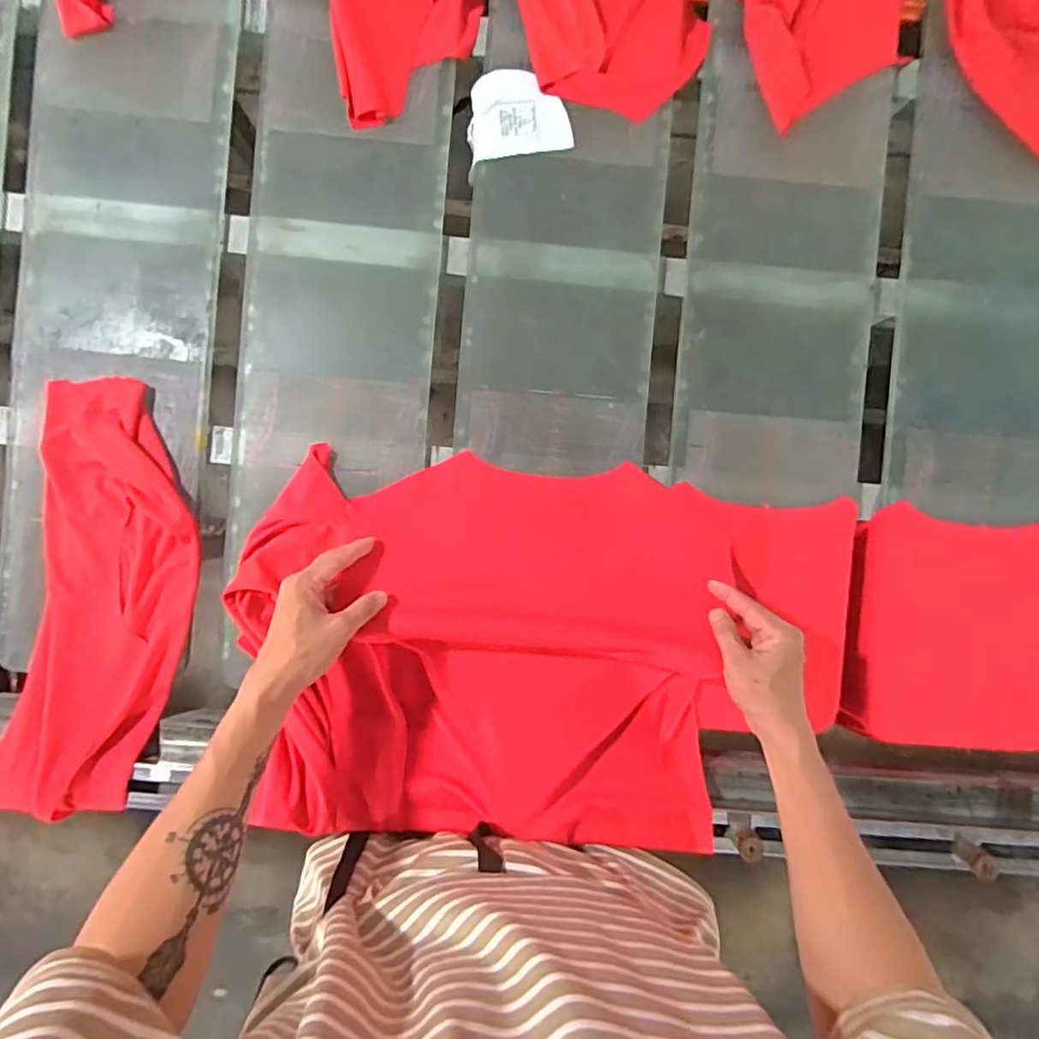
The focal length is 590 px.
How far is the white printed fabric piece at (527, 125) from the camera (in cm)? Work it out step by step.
Edges: (532, 73), (468, 181)
Actual span ~ 13.0 cm
Span in pixels = sqrt((532 - 468)**2 + (181 - 73)**2) = 126 px
Depth = focal length * actual span / span in pixels = 590 * 13.0 / 126 = 60.9 cm
